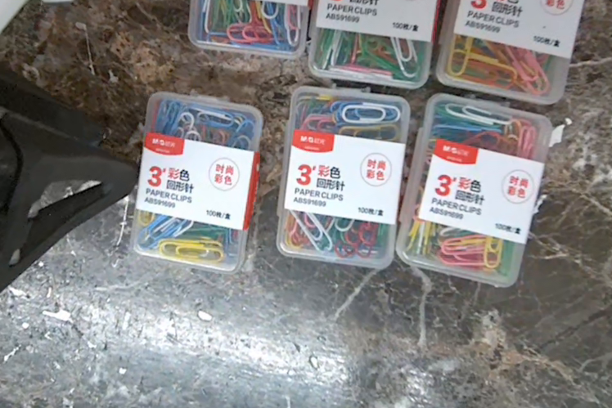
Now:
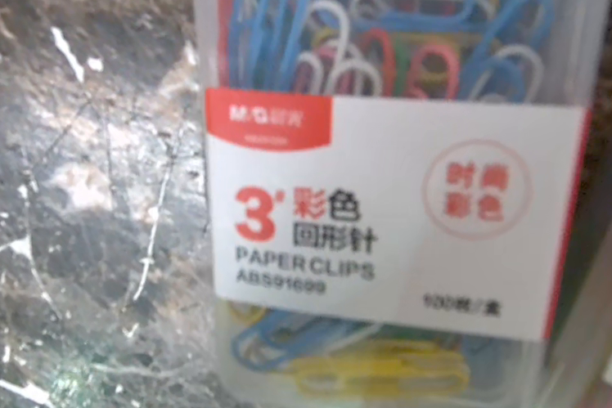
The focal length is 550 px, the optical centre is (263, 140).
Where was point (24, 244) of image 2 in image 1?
hidden
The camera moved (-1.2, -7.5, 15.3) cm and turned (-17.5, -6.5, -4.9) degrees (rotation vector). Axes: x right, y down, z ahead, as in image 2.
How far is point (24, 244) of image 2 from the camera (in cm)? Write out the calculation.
In image 1: hidden, so can't triangulate
Depth ≈ 12.5 cm
